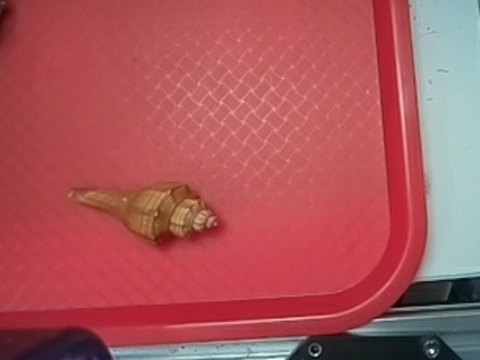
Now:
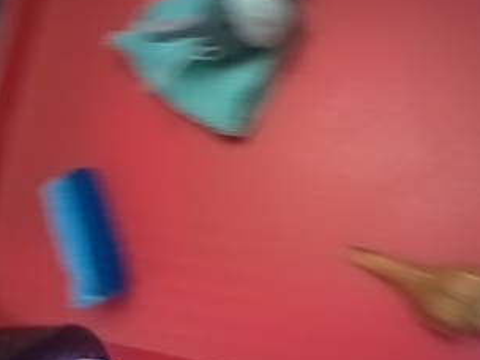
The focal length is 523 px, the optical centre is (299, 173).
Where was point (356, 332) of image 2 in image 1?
[92, 260]
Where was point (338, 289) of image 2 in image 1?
[72, 228]
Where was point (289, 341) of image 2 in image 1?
[39, 280]
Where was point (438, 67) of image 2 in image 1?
[128, 17]
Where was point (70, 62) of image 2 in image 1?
out of view
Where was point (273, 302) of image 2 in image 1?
[20, 250]
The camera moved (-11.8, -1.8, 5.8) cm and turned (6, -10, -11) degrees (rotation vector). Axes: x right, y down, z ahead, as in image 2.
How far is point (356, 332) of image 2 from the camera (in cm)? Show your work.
Match in image 1: (92, 260)
Lens distortion: small
With the camera's turn undone = (92, 260) rotated by (-6, 10, 11) degrees = (171, 279)
Disparity in x = 171 - 356 = -185 px
Pixels from centre = 171 - 299 = -128 px
Depth = (focal length * move right - pixels from centre * move ahead) / disparity = (523 * (-11.8) - (-128) * 5.8) / (-185) = (-6171.4 - (-742.4)) / (-185) = -5429 / (-185) = 29.3 cm
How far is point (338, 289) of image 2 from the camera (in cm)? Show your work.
Match in image 1: (72, 228)
Lens distortion: small
With the camera's turn undone = (72, 228) rotated by (-6, 10, 11) degrees = (160, 245)
Disparity in x = 160 - 338 = -178 px
Pixels from centre = 160 - 299 = -139 px
Depth = (focal length * move right - pixels from centre * move ahead) / disparity = (523 * (-11.8) - (-139) * 5.8) / (-178) = (-6171.4 - (-806.2)) / (-178) = -5365.2 / (-178) = 30.1 cm
